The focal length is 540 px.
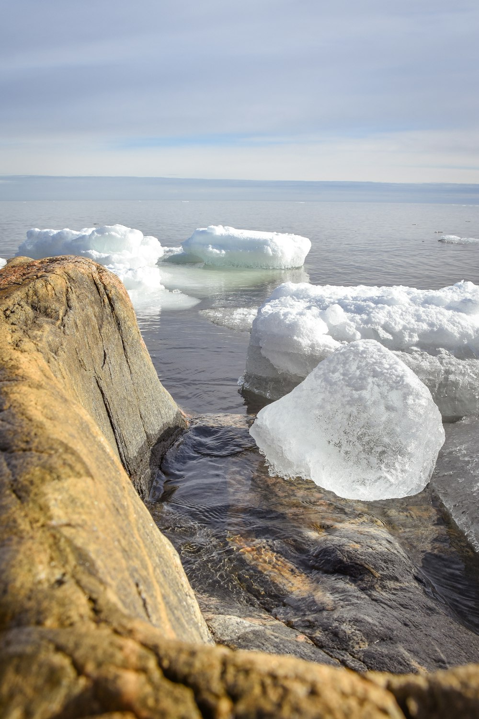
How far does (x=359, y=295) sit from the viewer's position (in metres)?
9.31

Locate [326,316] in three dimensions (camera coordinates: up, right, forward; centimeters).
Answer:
(68, 136, 840)

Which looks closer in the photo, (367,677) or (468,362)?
(367,677)

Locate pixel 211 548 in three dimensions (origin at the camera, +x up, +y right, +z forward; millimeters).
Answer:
(-1467, -218, 4156)

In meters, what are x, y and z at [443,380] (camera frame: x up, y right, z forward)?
(-0.28, 2.76, 7.24)

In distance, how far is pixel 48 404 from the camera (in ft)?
8.02

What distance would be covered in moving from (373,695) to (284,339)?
667cm

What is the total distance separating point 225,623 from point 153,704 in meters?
1.94

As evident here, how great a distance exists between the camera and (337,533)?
430 centimetres

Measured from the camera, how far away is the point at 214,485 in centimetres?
541

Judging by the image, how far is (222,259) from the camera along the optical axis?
71.8 feet

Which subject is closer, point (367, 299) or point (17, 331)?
point (17, 331)

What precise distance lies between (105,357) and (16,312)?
1120 mm

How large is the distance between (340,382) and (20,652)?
4.69 meters

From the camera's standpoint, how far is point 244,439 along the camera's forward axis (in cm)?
652

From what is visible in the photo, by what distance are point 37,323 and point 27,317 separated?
93 millimetres

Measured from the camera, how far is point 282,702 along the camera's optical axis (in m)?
1.13

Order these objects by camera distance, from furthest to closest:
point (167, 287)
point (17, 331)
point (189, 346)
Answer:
point (167, 287), point (189, 346), point (17, 331)

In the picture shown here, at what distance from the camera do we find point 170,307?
15422 mm

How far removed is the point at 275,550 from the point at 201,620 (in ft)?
5.44

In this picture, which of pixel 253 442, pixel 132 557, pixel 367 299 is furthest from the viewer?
pixel 367 299

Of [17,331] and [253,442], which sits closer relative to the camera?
[17,331]

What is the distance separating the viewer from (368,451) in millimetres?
5301
